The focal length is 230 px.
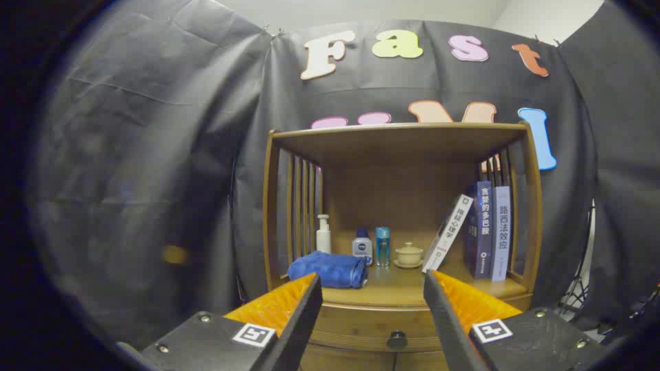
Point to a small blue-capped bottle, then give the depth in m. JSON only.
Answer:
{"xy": [361, 245], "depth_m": 0.661}

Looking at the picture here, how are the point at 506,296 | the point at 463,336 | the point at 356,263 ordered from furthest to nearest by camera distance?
the point at 356,263, the point at 506,296, the point at 463,336

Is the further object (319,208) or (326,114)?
(326,114)

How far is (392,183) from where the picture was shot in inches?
28.56

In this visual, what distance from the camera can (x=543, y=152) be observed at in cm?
61.0

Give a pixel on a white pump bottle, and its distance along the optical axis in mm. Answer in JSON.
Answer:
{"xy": [324, 234], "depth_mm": 666}

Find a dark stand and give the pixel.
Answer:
[576, 289]

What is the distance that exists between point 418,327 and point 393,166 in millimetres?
566

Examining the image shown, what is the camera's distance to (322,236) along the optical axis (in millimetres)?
665

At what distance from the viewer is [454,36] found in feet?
2.676

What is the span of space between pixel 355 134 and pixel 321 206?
1.171ft

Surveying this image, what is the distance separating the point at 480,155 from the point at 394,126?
34.0cm

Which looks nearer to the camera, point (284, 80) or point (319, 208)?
point (319, 208)

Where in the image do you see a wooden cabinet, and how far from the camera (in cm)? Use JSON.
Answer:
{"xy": [403, 221], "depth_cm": 69.9}

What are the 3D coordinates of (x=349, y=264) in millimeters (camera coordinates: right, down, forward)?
(39, 208, 491)

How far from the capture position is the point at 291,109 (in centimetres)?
96.0

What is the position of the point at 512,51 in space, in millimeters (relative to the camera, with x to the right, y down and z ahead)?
(947, -890, 714)

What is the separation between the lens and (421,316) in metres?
0.320

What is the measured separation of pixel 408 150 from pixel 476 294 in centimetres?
52.6

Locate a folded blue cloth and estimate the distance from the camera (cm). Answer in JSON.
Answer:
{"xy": [330, 269], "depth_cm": 46.8}

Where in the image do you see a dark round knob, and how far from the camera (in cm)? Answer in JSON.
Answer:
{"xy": [398, 340], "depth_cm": 31.0}

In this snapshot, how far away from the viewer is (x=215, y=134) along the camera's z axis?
764 millimetres

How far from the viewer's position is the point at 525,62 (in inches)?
27.07
